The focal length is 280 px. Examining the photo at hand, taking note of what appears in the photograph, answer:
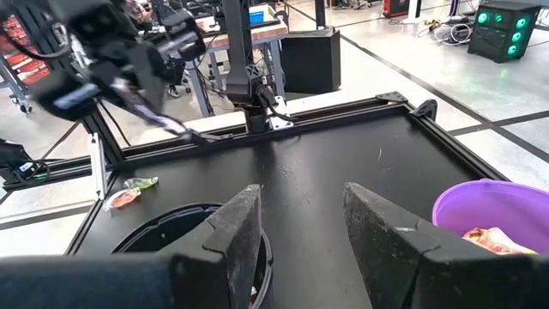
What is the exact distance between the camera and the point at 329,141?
2.101ft

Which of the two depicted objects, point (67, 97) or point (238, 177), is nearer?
point (67, 97)

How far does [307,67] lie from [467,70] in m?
1.599

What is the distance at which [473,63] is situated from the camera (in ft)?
9.407

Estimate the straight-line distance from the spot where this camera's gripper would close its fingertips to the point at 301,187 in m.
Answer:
0.426

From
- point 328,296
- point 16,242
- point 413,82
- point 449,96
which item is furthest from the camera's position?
point 413,82

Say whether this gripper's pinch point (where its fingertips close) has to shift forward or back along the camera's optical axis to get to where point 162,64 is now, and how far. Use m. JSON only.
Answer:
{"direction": "forward", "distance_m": 0.195}

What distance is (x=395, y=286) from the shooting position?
0.228 ft

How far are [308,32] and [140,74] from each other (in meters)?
2.664

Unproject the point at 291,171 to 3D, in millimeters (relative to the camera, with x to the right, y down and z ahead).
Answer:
(37, 37, 574)

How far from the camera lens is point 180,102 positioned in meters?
3.050

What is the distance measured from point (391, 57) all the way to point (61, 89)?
364.1 centimetres

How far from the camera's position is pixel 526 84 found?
2.343m

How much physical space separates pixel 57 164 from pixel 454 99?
2661 millimetres

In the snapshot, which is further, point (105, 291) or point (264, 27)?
point (264, 27)

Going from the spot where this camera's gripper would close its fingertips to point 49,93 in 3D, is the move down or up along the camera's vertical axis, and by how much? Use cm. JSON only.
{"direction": "up", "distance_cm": 7.7}

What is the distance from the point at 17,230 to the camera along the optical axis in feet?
1.838

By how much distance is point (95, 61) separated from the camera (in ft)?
0.936

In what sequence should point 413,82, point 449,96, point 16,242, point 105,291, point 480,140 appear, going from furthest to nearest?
point 413,82
point 449,96
point 480,140
point 16,242
point 105,291

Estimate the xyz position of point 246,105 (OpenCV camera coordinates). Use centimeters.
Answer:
(-6.1, -11.0, 64.2)

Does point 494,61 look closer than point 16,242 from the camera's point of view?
No

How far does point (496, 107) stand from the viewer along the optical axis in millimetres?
2123

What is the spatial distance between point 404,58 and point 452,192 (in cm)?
342.9

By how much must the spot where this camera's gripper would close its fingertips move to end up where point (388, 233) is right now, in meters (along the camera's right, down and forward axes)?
(0.019, 0.002, -0.037)

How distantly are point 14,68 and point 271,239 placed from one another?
4.714 metres

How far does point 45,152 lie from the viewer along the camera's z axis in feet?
8.766

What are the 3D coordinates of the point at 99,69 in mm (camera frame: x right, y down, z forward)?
(-179, -86, 286)
